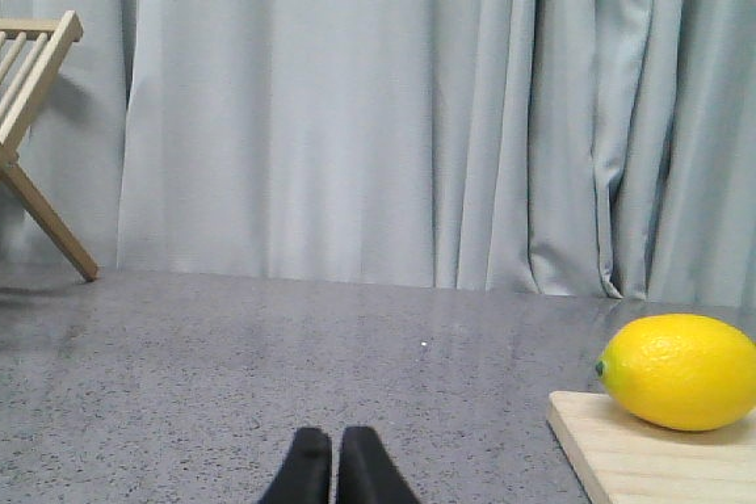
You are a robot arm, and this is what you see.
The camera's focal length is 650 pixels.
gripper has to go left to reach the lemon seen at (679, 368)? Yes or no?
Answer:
No.
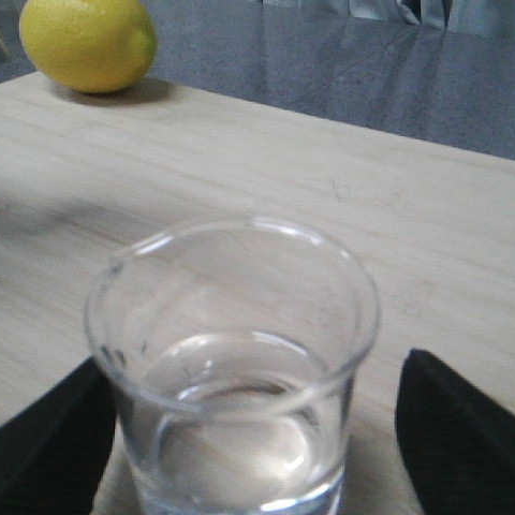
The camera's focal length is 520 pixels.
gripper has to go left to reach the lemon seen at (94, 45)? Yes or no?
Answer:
Yes.
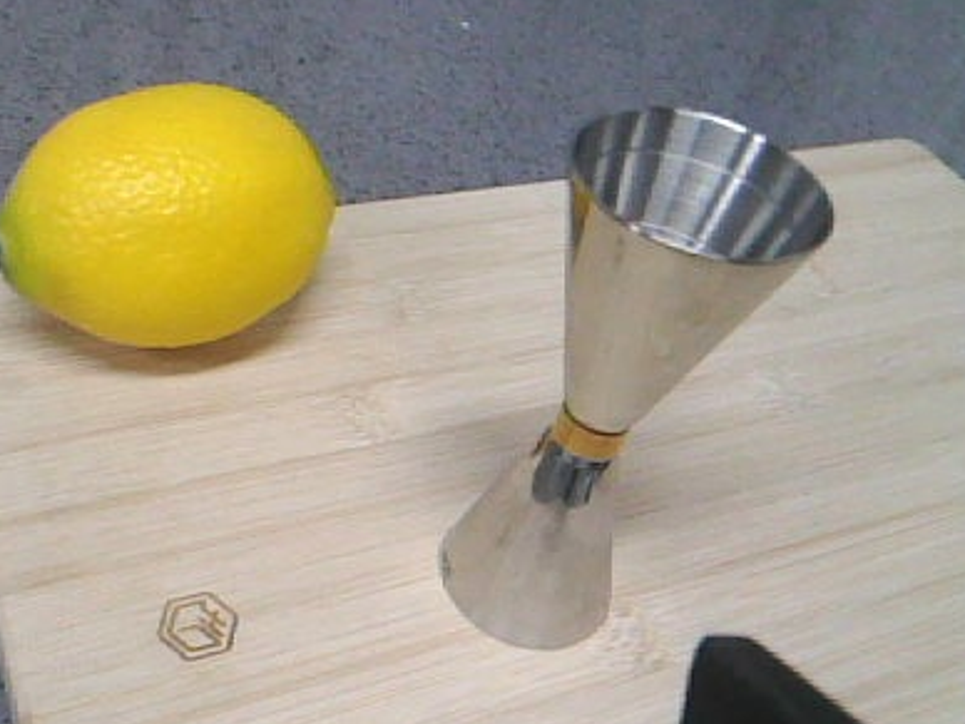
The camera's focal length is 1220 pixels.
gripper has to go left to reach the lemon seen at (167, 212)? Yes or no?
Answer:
Yes.
